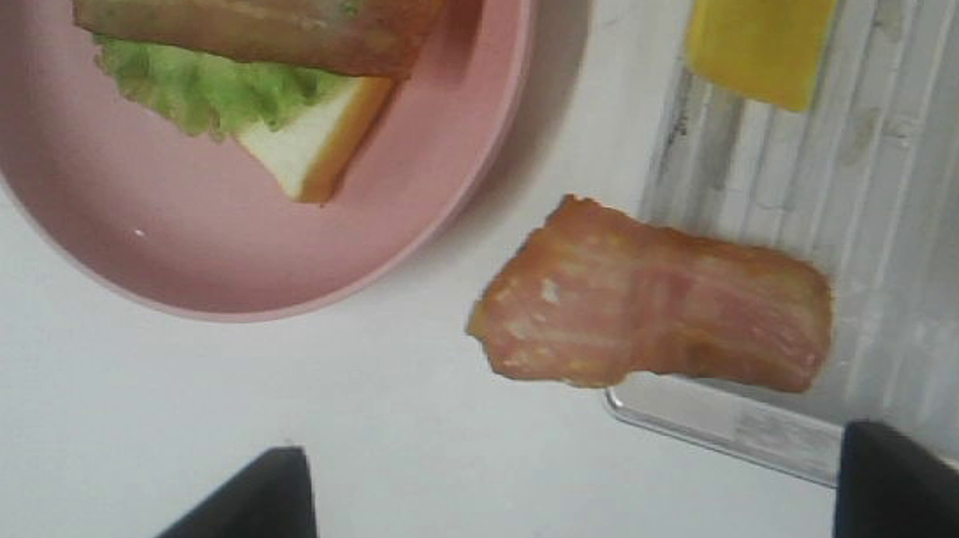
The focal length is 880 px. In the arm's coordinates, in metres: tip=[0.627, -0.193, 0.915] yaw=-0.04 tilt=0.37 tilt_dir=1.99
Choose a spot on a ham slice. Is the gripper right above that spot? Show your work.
Ham slice: pixel (604, 296)
Where the gripper would land: (622, 372)
Error right in the image ≈ -0.004 m
Error up in the image ≈ 0.021 m
Image right, in the arm's axes = (cos(yaw), sin(yaw)) = (cos(-0.04), sin(-0.04)) = (0.999, -0.040)
Image up, in the arm's axes = (-sin(yaw), cos(yaw)) = (0.040, 0.999)
Move = error right * image right + error up * image up = -0.004 * (0.999, -0.040) + 0.021 * (0.040, 0.999) = (-0.003, 0.021) m
Target = tip + move = (0.627, -0.193) + (-0.003, 0.021) = (0.624, -0.172) m
Distance to move = sqrt((-0.003)^2 + 0.021^2) = 0.021 m
Lined up (within 0.02 m)? 0.021 >= 0.02, so no
